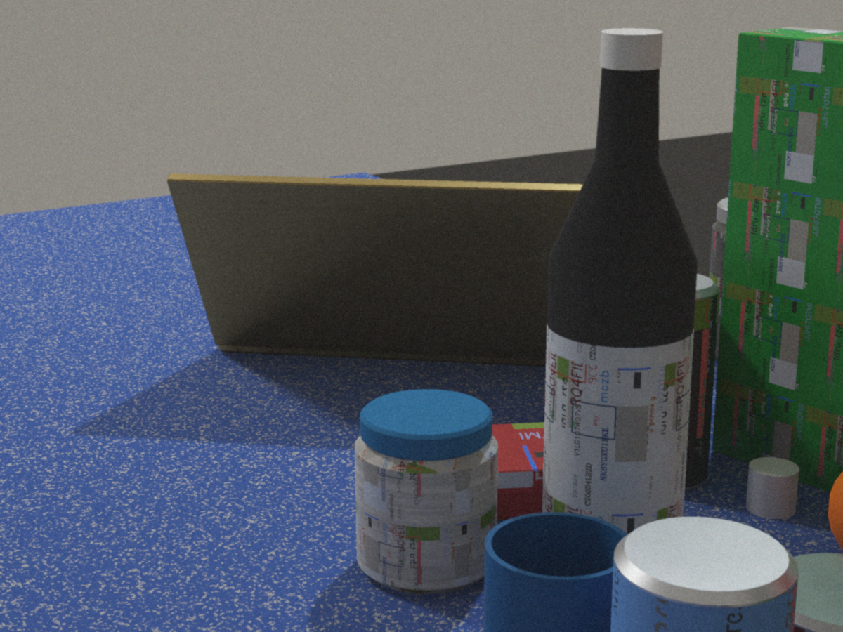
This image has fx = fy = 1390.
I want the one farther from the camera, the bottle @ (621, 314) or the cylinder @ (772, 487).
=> The cylinder.
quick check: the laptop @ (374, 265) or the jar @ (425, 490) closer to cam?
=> The jar.
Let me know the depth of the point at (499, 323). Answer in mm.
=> 1084 mm.
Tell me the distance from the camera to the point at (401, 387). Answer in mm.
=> 1071 mm.
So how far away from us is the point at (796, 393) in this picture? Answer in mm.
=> 887 mm.
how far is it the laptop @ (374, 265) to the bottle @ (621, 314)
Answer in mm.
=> 391 mm.
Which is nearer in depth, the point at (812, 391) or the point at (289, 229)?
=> The point at (812, 391).
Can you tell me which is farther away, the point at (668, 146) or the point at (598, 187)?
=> The point at (668, 146).
